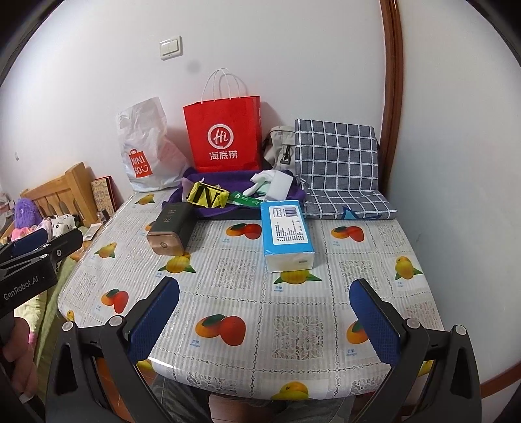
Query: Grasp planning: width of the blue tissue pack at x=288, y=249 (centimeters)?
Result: 8.8 centimeters
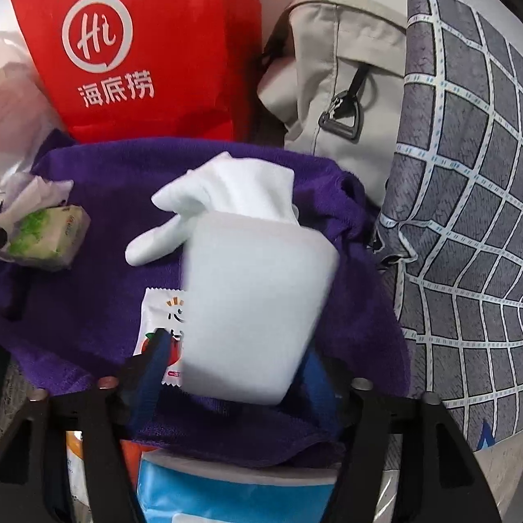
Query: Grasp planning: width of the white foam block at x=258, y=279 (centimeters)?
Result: 4.9 centimeters
